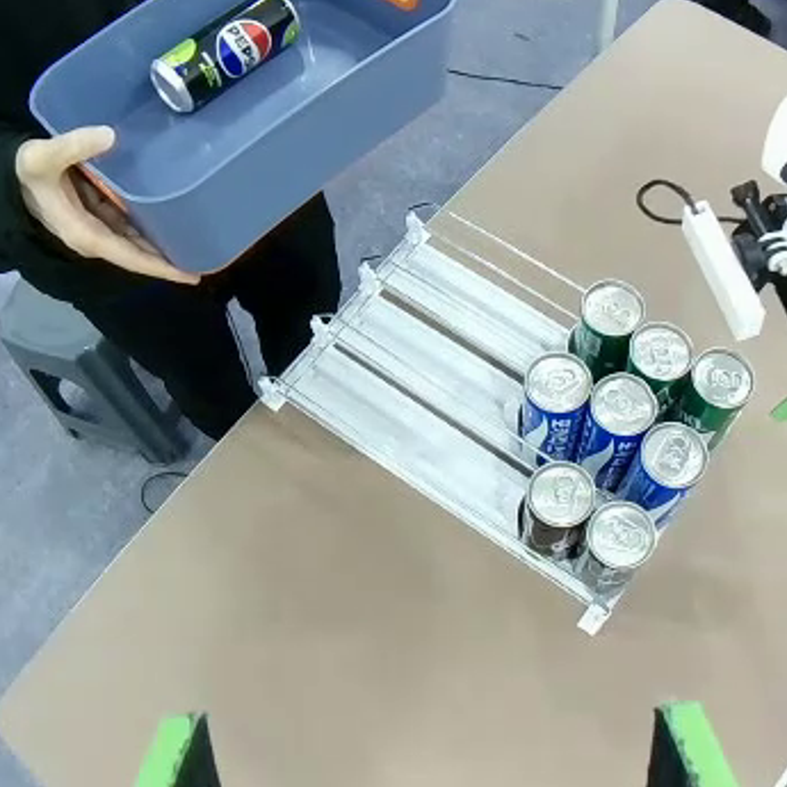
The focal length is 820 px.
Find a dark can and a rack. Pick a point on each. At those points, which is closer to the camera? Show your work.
Dark can: pixel (560, 491), depth ≈ 60.3 cm
Rack: pixel (409, 372), depth ≈ 77.4 cm
Compare the depths: 60.3 < 77.4
Closer to the camera: dark can
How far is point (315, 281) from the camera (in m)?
1.155
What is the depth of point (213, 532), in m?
0.736
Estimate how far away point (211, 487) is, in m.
0.752
